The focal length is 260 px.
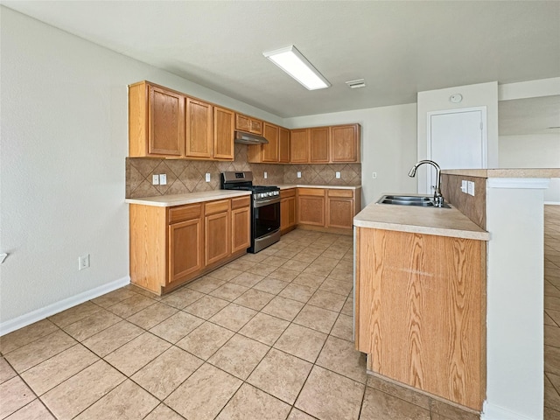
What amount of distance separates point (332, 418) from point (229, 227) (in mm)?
2379

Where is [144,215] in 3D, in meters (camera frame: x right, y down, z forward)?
(-1.36, 0.06, 2.61)

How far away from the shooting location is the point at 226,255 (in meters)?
3.26

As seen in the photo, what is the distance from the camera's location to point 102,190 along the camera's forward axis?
2.51 metres

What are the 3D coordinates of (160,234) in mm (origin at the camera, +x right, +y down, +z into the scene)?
(-1134, 228, 2465)

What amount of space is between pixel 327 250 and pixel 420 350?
100 inches

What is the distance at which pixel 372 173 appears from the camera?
16.4 ft

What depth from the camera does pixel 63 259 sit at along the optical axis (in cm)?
226

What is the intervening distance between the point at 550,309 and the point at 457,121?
2608 mm

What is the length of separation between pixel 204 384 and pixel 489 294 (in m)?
1.51

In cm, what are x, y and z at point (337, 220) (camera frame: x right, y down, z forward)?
(107, 20, 486)

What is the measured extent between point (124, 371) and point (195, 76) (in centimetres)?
316

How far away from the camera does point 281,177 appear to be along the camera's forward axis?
5910 mm

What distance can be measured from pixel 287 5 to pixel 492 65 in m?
2.65

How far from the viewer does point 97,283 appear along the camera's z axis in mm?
2510

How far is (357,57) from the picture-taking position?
2781mm

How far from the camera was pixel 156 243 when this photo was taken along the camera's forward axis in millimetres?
2520

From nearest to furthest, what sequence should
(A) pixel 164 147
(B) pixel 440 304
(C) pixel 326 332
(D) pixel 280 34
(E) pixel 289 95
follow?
(B) pixel 440 304 < (C) pixel 326 332 < (D) pixel 280 34 < (A) pixel 164 147 < (E) pixel 289 95

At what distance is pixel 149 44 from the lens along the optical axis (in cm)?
244

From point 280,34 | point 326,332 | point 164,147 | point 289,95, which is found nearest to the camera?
point 326,332

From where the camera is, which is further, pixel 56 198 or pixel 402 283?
pixel 56 198

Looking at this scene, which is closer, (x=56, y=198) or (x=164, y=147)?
(x=56, y=198)

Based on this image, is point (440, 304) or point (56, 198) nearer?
point (440, 304)
